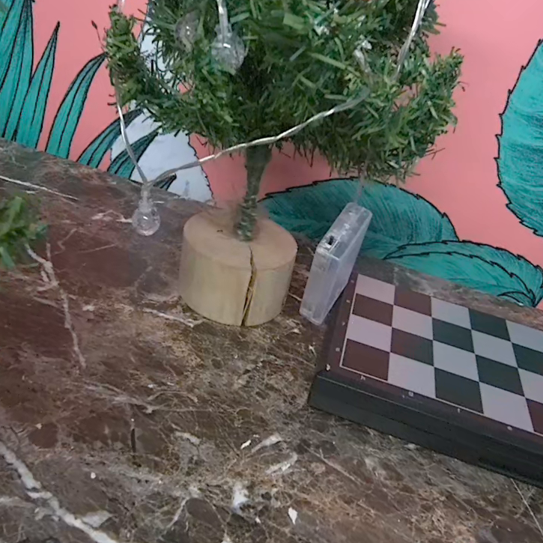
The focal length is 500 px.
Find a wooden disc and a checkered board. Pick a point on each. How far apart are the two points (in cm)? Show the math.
Wooden disc: pixel (233, 274), depth ≈ 37.8 cm
Checkered board: pixel (528, 402), depth ≈ 34.4 cm
Difference across the image ≈ 21.9 cm
Depth difference = 37.8 - 34.4 = 3.4 cm
Total distance = √(difference across the image² + depth difference²) = √(21.9² + 3.4²) = 22.2 cm
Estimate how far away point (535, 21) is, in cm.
44.7
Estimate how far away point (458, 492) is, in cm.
30.9
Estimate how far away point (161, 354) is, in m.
0.356
